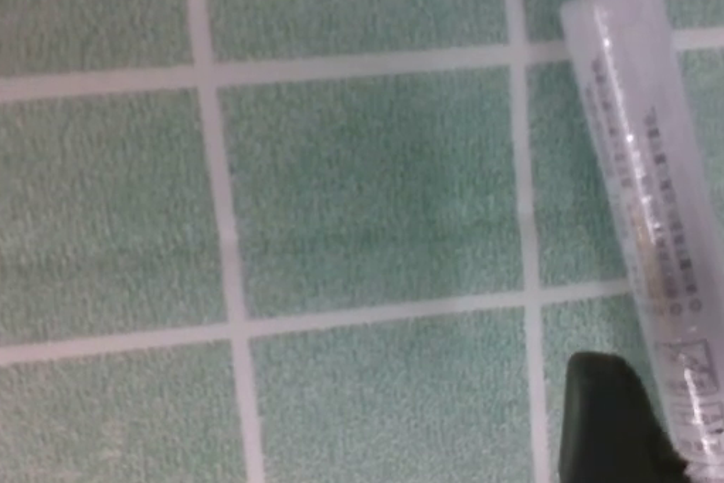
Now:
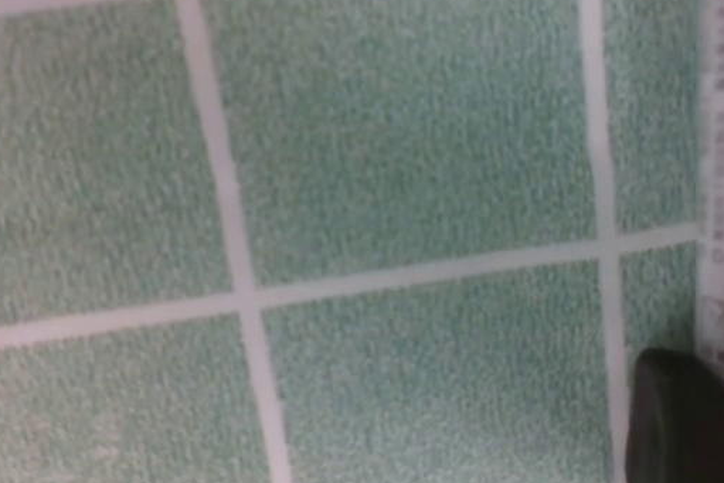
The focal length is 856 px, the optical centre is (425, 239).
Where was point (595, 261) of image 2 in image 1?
[522, 308]
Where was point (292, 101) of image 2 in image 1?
[284, 171]
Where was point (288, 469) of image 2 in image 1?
[263, 475]
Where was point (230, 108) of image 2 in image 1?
[235, 175]
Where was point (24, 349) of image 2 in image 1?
[51, 363]
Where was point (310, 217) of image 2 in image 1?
[293, 264]
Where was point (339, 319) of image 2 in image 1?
[312, 348]
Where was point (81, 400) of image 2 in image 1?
[95, 409]
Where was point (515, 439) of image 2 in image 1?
[453, 457]
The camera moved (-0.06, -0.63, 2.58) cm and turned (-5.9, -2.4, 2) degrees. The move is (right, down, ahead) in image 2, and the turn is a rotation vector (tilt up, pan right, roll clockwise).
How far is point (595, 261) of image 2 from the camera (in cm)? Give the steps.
Match in image 1: (522, 308)
Lens distortion: small
With the camera's turn undone = (522, 308) rotated by (5.9, 2.4, -2) degrees = (559, 216)
Parallax in y = 216 - 261 = -45 px
Pixels from centre = 216 - 239 = -23 px
Depth = (focal length × move down - pixels from centre × move ahead) / parallax = (856 × (-0.63) - (-23) × 2.58) / (-45) = (-539.28 - (-59.34)) / (-45) = -479.94 / (-45) = 10.7 cm
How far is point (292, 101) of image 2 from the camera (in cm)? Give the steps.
Match in image 1: (284, 171)
Lens distortion: small
With the camera's turn undone = (284, 171) rotated by (5.9, 2.4, -2) degrees = (315, 86)
Parallax in x = 315 - 292 = 23 px
Pixels from centre = 315 - 425 = -110 px
Depth = (focal length × move right - pixels from centre × move ahead) / parallax = (856 × (-0.06) - (-110) × 2.58) / 23 = (-51.36 - (-283.8)) / 23 = 232.44 / 23 = 10.1 cm
